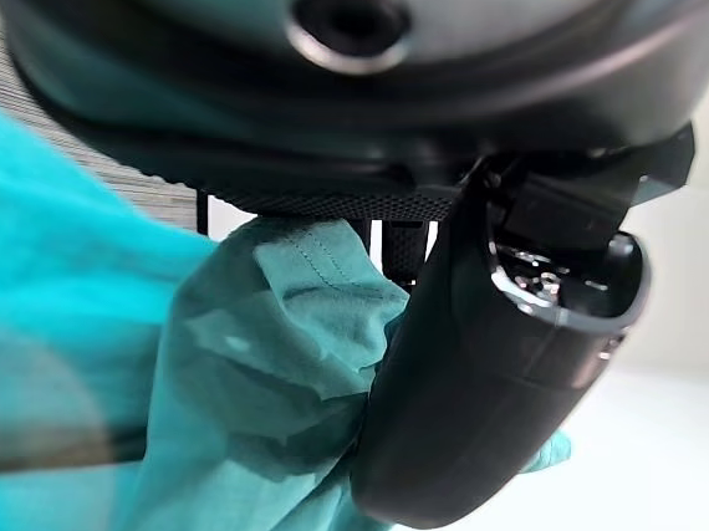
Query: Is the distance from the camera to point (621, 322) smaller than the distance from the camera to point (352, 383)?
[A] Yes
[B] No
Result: A
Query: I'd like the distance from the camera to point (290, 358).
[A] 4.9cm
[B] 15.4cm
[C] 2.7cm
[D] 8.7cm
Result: D
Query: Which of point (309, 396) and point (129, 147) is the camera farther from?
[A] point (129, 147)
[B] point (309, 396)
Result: B
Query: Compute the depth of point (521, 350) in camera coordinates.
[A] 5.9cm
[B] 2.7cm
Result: A
